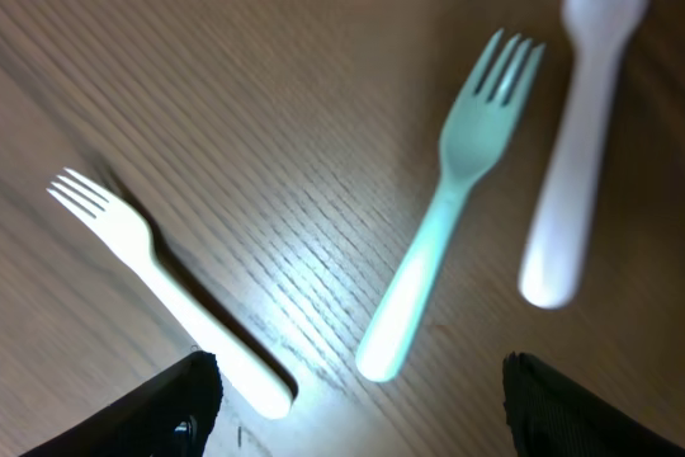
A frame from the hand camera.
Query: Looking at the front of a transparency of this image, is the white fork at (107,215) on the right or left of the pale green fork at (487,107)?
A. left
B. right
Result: A
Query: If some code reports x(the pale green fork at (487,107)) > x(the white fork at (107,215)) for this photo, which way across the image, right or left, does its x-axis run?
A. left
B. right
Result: B
